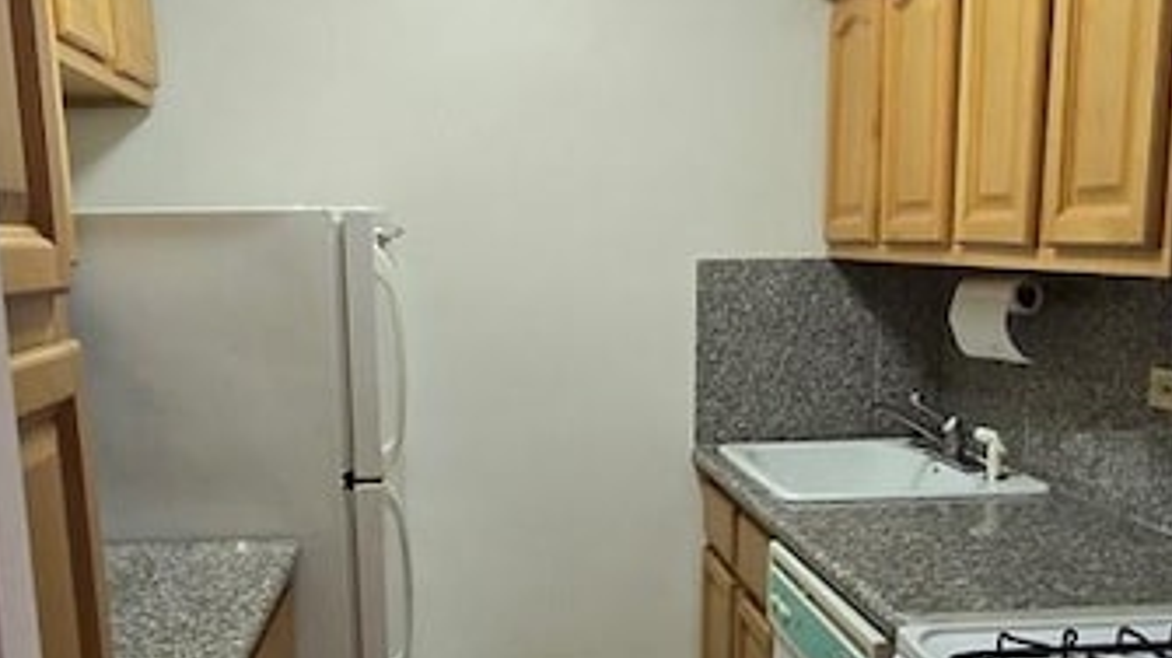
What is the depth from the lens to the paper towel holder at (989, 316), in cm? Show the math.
Opposite edges: (947, 311), (1039, 311)
Real span parallel to the image plane ≈ 20.0 cm
Apparent span = 1039 - 947 = 92 px
Focal length ≈ 1150 px
Distance from the camera = focal length · real span / apparent span = 1150 · 20.0 / 92 = 250.0 cm
